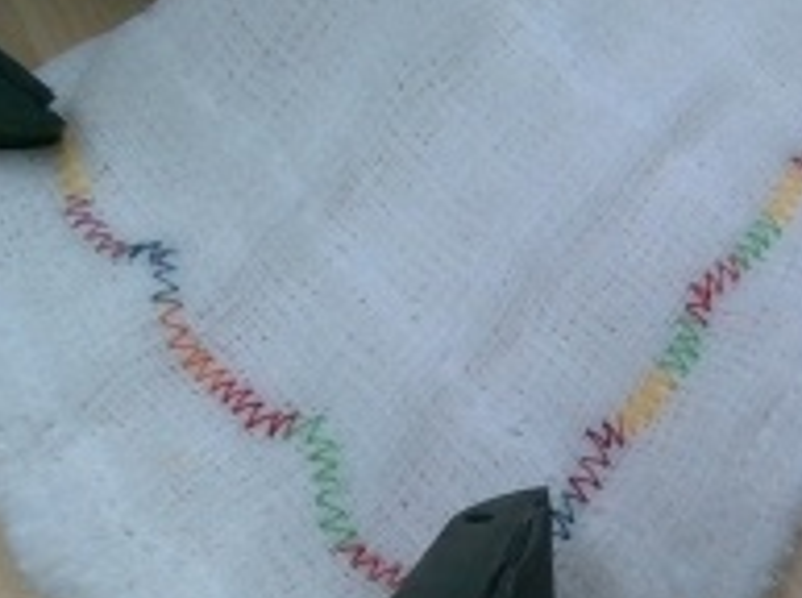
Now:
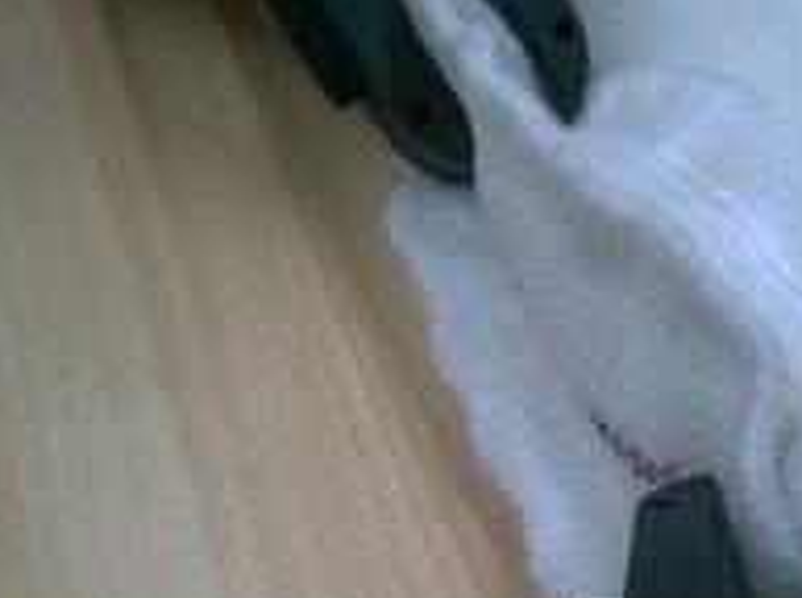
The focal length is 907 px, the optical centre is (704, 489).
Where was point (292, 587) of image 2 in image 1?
out of view
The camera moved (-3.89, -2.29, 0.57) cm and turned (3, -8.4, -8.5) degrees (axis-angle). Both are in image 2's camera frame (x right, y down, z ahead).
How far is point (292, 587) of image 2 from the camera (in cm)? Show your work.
In image 1: out of view, so can't triangulate
Depth by eye: about 12.0 cm
